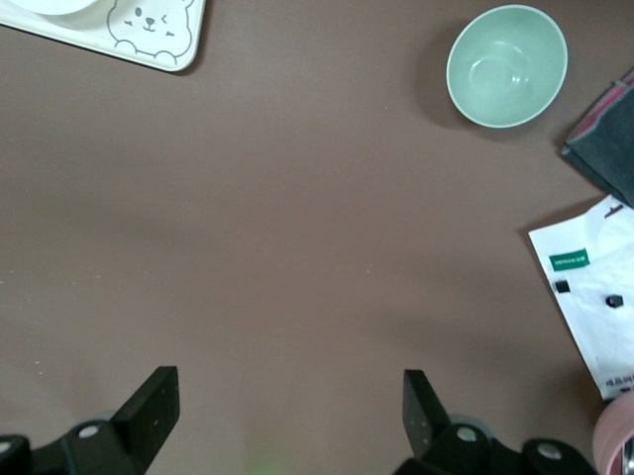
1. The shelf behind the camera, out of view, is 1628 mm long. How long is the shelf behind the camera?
1628 mm
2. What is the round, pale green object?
It is an empty bowl.
3. does the spot at pixel [467, 181] sit closer to the lens than the spot at pixel [388, 400] does
Write 1 for yes and 0 for no.
1
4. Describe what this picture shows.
A brown tabletop seen from above has a green bowl, a dark folded cloth, a white packet, part of a pink object and a white tray with a cartoon animal around its edges, with two black gripper fingers at the bottom.
5. does the green bowl at [505, 66] exceed 300 mm in distance from the camera
Write 1 for yes and 0 for no.
1
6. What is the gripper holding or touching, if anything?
Nothing
